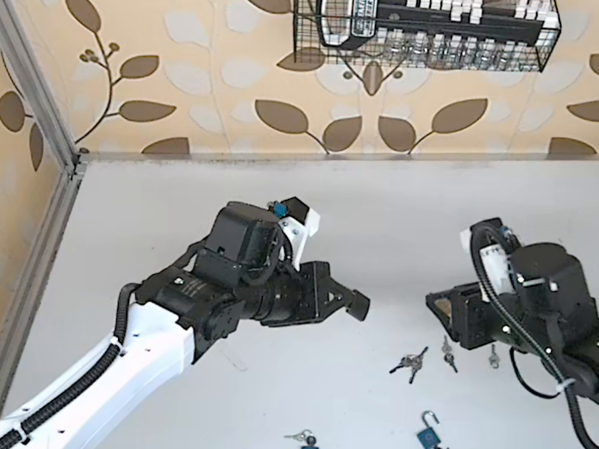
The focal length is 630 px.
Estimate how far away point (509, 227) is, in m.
0.719
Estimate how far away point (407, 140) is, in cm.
124.0
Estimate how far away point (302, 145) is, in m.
1.243
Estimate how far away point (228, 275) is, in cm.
62.3
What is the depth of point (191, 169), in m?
1.228
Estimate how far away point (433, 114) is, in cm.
119.6
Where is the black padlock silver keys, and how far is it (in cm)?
(413, 362), 95.6 cm
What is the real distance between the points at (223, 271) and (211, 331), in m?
0.068
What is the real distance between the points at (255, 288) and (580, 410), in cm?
33.7
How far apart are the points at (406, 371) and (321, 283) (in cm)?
32.0
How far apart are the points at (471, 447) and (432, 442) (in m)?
0.055
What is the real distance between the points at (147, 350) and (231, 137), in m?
0.770
